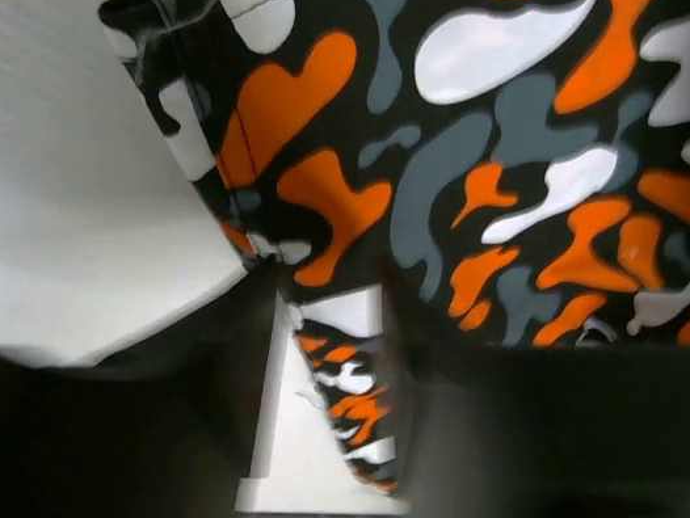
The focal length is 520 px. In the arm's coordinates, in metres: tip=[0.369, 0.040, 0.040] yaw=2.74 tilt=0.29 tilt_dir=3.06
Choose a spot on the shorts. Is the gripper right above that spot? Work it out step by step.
Shorts: at (349, 394)
Spot straight below the gripper: (321, 248)
Offset right in the picture ≈ 0.008 m
Offset up in the picture ≈ -0.096 m
Picture right, in the arm's axes = (cos(yaw), sin(yaw)) = (cos(2.74), sin(2.74)) = (-0.920, 0.391)
Picture up, in the arm's axes = (-sin(yaw), cos(yaw)) = (-0.391, -0.920)
Move = offset right * picture right + offset up * picture up = 0.008 * (-0.920, 0.391) + (-0.096) * (-0.391, -0.920) = (0.030, 0.091) m
Target = tip + move = (0.369, 0.040) + (0.030, 0.091) = (0.399, 0.131) m
Distance to move = sqrt(0.030^2 + 0.091^2) = 0.096 m
Lined up (within 0.02 m)? 0.096 >= 0.02, so no
